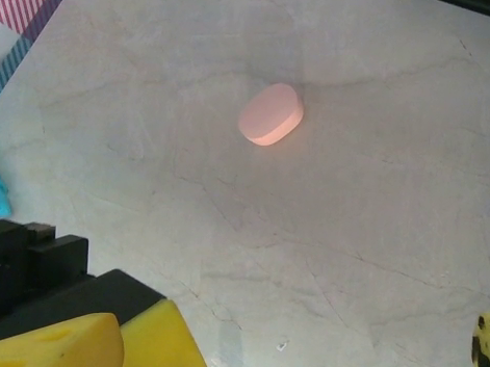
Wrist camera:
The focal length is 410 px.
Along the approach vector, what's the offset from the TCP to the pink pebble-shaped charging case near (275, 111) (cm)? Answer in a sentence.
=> The gripper's remaining advance to be level with the pink pebble-shaped charging case is 27.4cm.
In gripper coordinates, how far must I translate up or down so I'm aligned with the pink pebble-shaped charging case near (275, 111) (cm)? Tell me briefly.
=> Go 2.9cm down.
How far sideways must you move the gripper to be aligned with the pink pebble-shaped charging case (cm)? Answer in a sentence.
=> Taken left-right from the claw, the pink pebble-shaped charging case is located 1.5cm to the left.
